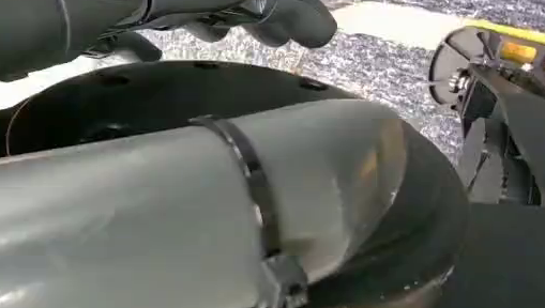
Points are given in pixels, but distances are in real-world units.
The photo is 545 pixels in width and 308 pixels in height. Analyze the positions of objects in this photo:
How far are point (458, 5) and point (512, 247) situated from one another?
40.5 centimetres

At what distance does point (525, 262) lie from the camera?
150 millimetres

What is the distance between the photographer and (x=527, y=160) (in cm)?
24.4

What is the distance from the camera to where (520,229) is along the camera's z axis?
166mm

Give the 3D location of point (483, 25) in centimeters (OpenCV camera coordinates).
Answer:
(21.0, -13.0, 48.9)

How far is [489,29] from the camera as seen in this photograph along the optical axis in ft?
1.575

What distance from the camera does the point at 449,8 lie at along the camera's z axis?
0.505 meters

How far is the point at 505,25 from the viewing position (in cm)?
47.8

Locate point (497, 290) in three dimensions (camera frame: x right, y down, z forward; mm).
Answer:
(63, 39, 138)

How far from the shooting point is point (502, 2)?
0.474 meters

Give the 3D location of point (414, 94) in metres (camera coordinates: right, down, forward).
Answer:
(0.161, -0.068, 0.548)

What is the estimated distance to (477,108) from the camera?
1.303 ft

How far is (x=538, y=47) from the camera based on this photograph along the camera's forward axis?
447 mm
